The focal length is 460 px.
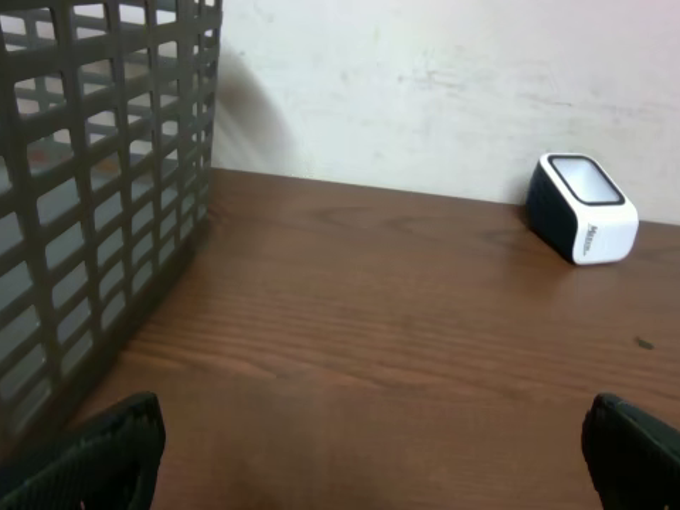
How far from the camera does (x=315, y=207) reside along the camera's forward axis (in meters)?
0.55

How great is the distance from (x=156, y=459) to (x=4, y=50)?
15.1 centimetres

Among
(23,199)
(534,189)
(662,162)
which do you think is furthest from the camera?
(662,162)

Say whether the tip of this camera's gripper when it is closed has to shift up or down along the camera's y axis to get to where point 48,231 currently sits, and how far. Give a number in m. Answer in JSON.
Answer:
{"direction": "up", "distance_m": 0.044}

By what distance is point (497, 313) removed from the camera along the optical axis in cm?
40.8

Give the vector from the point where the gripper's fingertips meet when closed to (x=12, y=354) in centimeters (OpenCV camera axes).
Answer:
(-14.5, 0.9, 10.9)

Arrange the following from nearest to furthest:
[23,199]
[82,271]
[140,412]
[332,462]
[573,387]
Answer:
[140,412] → [23,199] → [82,271] → [332,462] → [573,387]

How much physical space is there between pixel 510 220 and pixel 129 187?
456mm

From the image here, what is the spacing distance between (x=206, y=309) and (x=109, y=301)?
0.10m

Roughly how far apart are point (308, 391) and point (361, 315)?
94mm

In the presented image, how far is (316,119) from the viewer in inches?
22.85

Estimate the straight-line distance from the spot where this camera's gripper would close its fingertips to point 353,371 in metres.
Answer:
0.24

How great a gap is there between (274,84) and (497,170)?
30.5 centimetres

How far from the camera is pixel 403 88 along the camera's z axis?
0.55 metres

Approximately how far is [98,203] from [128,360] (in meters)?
0.13

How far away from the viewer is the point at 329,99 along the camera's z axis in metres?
0.57

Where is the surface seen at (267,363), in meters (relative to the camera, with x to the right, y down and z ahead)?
(-0.052, 0.078, 0.334)

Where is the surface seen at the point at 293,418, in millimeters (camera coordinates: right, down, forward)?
(-29, 104, 296)

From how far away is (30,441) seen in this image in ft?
0.77

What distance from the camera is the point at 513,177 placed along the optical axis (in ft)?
1.97

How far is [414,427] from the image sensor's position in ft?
0.97

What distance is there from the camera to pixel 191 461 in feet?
0.87

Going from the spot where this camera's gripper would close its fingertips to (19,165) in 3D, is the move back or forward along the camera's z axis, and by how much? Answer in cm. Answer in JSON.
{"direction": "forward", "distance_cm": 8.7}

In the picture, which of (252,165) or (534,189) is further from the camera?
(252,165)

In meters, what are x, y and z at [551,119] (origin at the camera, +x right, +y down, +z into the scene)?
(0.264, -0.169, 0.555)

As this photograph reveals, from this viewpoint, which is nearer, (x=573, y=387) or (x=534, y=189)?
(x=573, y=387)

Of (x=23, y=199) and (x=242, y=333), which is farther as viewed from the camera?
(x=242, y=333)
